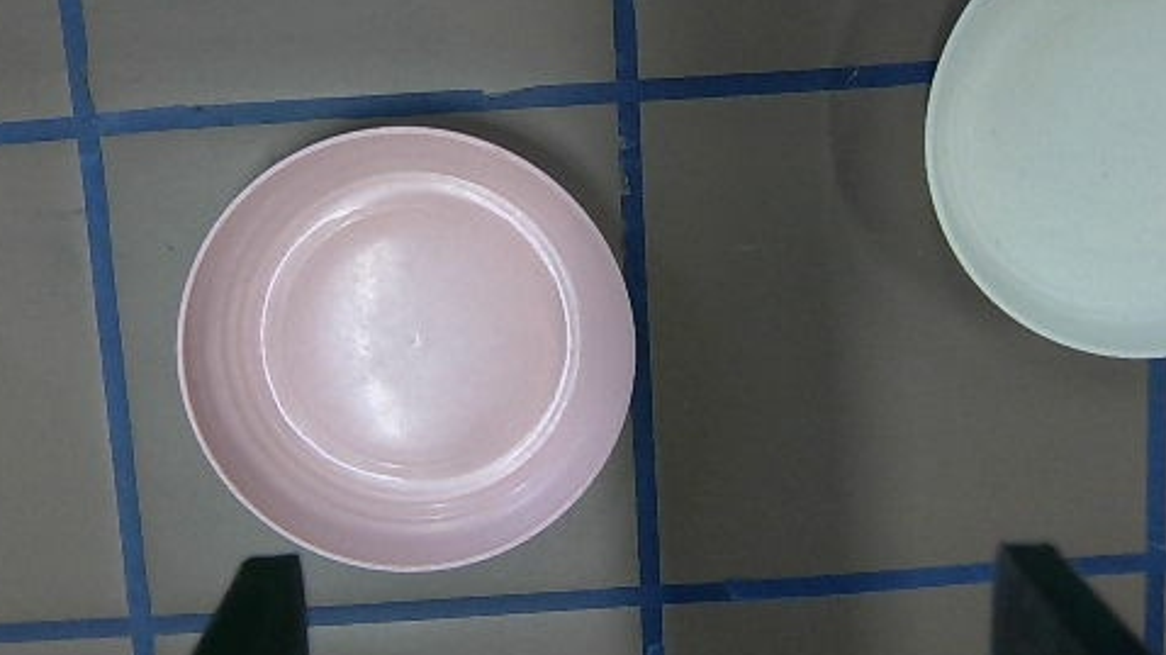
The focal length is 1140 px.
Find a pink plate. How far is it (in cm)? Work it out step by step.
Pixel: (410, 325)
Opposite edges: (178, 348), (631, 348)
Apparent span = 631 − 178 = 453 px
Actual span ≈ 20.7 cm
Distance = focal length × actual span / apparent span = 1140 × 20.7 / 453 = 52.1 cm
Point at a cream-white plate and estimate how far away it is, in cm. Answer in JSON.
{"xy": [1128, 105], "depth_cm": 50.2}
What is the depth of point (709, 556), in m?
0.55
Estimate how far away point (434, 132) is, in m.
0.50
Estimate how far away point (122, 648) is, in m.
0.56
